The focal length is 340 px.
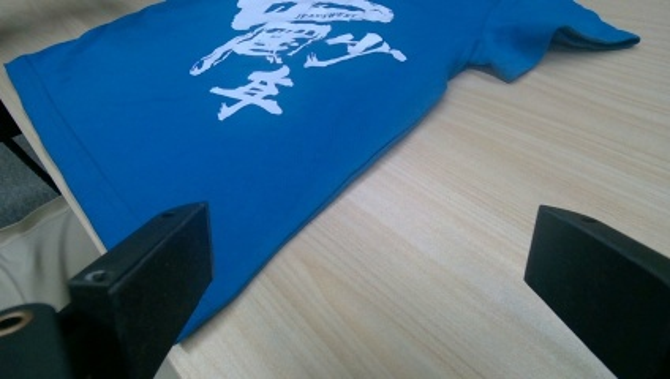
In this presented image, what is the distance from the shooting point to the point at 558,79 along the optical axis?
220mm

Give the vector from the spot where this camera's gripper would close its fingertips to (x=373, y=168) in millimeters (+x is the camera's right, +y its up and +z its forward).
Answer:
(12, 18, 75)

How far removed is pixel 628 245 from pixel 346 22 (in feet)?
0.893

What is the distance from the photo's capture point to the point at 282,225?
0.167 m

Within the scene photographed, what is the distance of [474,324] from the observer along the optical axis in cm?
13.2

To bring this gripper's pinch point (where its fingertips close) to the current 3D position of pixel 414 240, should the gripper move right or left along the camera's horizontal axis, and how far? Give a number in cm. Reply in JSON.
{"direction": "right", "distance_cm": 2.8}

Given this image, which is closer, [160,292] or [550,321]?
[160,292]

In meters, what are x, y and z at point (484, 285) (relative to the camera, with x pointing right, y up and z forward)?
(0.062, -0.040, 0.141)

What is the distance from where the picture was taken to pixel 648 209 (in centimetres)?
15.6

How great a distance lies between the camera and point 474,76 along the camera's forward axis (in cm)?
23.1

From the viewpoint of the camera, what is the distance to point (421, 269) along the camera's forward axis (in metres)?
0.148

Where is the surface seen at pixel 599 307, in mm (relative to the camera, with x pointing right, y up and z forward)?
(56, -25, 72)

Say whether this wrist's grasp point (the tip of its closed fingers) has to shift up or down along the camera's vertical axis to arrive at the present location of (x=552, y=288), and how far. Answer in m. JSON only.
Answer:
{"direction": "down", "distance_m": 0.018}

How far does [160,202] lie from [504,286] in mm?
171

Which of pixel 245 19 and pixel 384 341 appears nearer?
pixel 384 341

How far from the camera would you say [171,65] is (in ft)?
0.896

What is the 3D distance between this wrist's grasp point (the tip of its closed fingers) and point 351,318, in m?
0.052

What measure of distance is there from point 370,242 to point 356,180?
0.125 ft

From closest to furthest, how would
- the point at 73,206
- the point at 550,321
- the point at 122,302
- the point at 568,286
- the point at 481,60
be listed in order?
the point at 122,302 < the point at 568,286 < the point at 550,321 < the point at 73,206 < the point at 481,60

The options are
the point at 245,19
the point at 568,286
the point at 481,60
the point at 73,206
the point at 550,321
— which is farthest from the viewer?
the point at 245,19

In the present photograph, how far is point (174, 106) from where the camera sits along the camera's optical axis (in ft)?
0.779

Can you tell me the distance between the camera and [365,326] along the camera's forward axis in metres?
0.135

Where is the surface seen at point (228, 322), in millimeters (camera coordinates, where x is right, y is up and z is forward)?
(-44, -55, 141)

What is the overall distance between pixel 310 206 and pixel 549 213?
0.109m

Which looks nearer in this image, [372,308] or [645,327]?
[645,327]

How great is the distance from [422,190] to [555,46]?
0.167m
